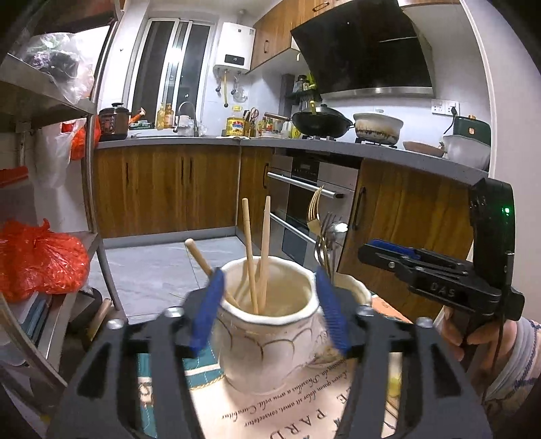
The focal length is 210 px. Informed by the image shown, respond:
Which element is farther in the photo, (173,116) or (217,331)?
(173,116)

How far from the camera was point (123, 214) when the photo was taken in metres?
1.21

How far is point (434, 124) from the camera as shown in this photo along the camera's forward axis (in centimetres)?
73.2

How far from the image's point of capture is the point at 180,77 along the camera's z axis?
5.147 ft

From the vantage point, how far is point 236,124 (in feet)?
5.43

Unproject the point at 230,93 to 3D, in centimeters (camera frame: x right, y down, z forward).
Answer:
(-36.9, -125.7, 173.8)

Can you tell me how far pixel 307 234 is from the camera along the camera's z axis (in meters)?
0.90

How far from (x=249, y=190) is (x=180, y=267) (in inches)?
26.90

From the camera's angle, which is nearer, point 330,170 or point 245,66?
point 330,170

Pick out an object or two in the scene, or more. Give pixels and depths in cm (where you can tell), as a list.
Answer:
- mat (290, 409)
- wok (321, 123): 102.0 cm

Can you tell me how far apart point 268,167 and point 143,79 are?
1.63 m

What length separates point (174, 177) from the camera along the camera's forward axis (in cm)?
132.1

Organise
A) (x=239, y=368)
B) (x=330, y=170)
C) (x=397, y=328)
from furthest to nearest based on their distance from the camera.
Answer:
(x=330, y=170) → (x=239, y=368) → (x=397, y=328)

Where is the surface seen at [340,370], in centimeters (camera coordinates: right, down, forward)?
(8.8, 18.2, 19.6)

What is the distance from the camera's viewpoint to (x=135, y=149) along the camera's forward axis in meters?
1.12

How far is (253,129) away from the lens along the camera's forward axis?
5.863 ft

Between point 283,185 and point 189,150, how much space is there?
0.74 metres

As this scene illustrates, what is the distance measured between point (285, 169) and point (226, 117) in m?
1.21
